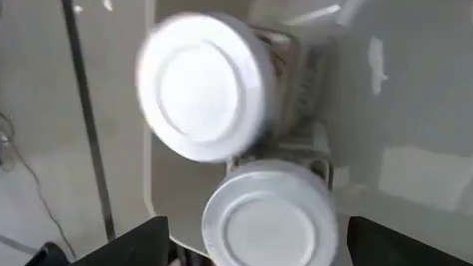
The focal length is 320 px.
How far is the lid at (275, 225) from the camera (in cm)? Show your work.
True size ≈ 3.9 cm
Opposite edges: (202, 225), (337, 225)
Size in the image = 337 − 202 = 135 px
Distance = focal length × true size ÷ size in the image = 320 × 3.9 ÷ 135 = 9.2 cm
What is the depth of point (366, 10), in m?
0.160
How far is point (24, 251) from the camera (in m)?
2.225
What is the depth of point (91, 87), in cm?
141.3
